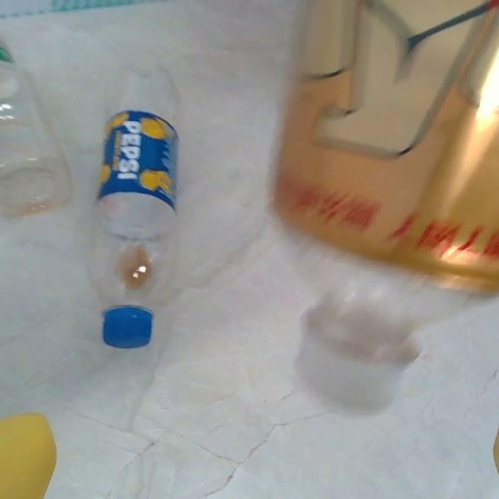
Scanning the photo from top to bottom, do you reach the blue cap located at (x=126, y=324) after the blue-capped bottle located at (x=136, y=219)?
Yes.
Would a small pan to the left move the blue-capped bottle located at (x=136, y=219) closer to the edge of the picture?
No.
If fog creeps into the image from the bottom edge, which of the blue-capped bottle located at (x=136, y=219) or the blue cap located at (x=126, y=324) is swallowed first?
The blue cap.
Sliding the blue cap located at (x=126, y=324) straight sideways out of the frame, which way is the shorter trip, left or right?
Left.
